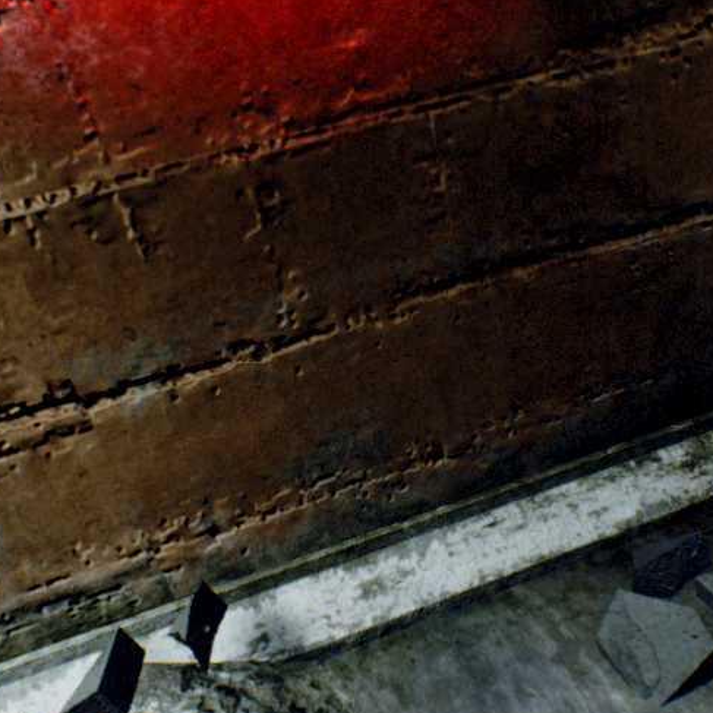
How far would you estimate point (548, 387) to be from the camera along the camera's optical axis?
0.97 meters

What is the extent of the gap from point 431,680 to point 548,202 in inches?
34.7

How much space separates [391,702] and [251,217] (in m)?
0.86

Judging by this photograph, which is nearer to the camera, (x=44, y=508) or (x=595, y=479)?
(x=44, y=508)

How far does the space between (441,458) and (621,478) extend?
1.36 feet

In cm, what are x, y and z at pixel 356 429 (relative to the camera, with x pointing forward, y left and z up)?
(90, 0, -14)

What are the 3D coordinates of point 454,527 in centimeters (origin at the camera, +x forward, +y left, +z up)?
(98, -21, -36)

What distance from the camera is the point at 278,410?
86 cm

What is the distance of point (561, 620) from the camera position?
87cm

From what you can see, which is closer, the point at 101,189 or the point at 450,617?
the point at 101,189

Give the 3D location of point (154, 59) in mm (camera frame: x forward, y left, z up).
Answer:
(675, 290, 426)

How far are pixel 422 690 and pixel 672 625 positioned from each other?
1.40 feet

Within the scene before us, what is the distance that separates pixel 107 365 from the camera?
77 centimetres

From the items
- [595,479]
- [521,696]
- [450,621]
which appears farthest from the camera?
[595,479]

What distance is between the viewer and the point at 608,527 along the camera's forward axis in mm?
990

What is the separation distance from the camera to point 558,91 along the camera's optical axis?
81cm

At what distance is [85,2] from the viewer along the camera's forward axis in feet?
2.10

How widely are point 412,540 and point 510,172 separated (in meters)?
0.74

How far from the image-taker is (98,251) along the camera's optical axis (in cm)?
73

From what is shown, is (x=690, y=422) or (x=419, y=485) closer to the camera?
(x=419, y=485)

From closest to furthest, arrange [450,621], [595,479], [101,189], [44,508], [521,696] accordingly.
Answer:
[101,189] → [521,696] → [44,508] → [450,621] → [595,479]

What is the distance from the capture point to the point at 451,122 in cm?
79

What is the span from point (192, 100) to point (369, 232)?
33 cm
